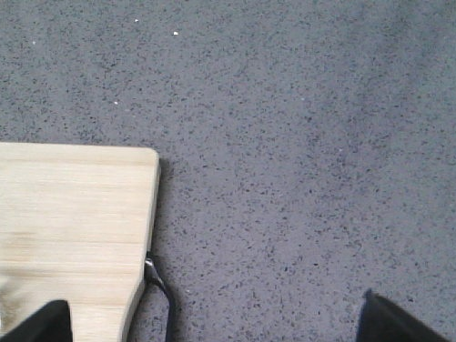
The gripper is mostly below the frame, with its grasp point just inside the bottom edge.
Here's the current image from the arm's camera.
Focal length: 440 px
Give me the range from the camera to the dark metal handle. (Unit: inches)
11 inches

